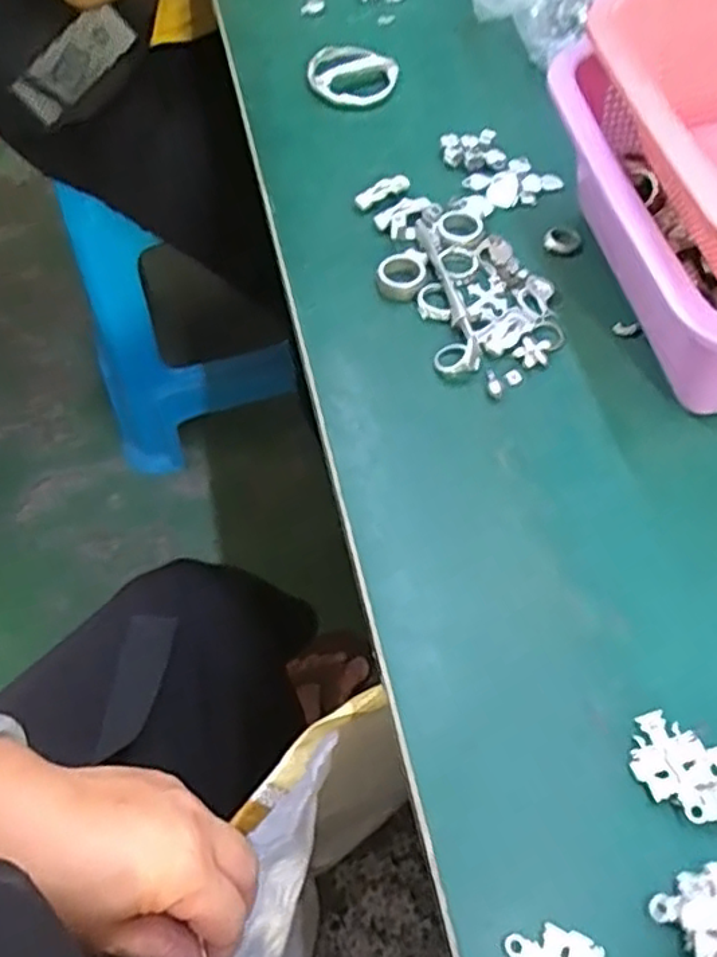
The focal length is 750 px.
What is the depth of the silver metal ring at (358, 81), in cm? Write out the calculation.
Endpoints: (305, 77), (399, 77)
Physical size ≈ 6.5 cm
Apparent size = 399 - 305 = 94 px
Distance = focal length * physical size / apparent size = 750 * 6.5 / 94 = 51.9 cm
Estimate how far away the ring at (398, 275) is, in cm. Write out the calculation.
Endpoints: (407, 249), (407, 302)
Physical size ≈ 2.8 cm
Apparent size = 302 - 249 = 53 px
Distance = focal length * physical size / apparent size = 750 * 2.8 / 53 = 39.6 cm
